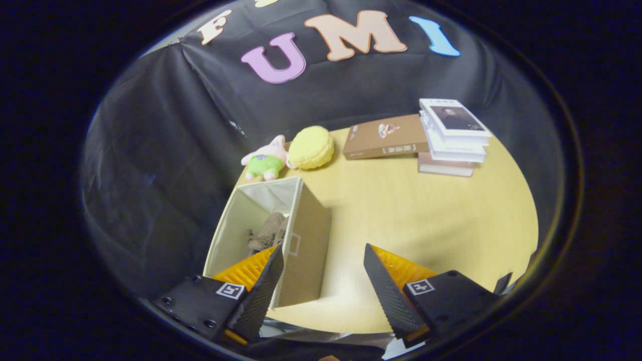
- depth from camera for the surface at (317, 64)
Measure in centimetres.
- about 55.8 centimetres
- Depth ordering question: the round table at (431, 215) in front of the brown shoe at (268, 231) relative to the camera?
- yep
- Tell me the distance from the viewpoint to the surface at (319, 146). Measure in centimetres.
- about 50.4 centimetres
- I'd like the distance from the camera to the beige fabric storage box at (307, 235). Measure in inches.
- about 11.6 inches
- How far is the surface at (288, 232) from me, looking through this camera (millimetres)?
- about 240 millimetres
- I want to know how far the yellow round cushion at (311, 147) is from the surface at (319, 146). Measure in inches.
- about 1.1 inches
